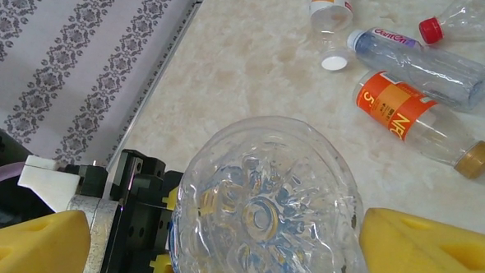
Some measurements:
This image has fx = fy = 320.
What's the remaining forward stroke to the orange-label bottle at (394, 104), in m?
0.271 metres

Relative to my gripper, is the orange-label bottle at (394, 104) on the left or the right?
right

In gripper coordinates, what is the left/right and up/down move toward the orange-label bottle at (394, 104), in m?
0.201 metres right, then 0.092 metres down

